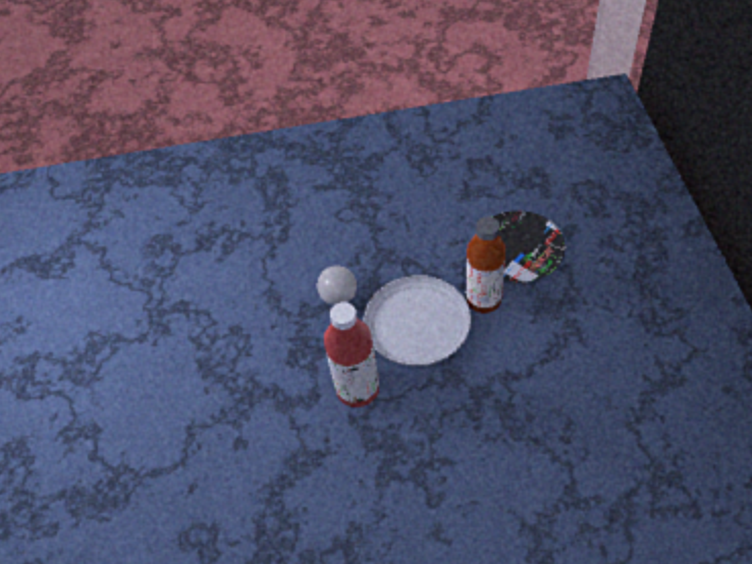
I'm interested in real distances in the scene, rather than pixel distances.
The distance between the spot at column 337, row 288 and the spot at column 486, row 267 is 21.5 centimetres.
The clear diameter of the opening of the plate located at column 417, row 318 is 14.8 centimetres.
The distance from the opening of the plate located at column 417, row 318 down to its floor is 1.4 centimetres.
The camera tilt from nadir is 37°.
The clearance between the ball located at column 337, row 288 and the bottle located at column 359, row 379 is 9.8 centimetres.
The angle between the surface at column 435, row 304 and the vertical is 89°.
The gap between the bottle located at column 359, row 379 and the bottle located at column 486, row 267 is 17.3 centimetres.
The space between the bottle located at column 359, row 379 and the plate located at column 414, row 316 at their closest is 2.4 centimetres.
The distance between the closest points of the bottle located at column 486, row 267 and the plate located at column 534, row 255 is 1.3 centimetres.
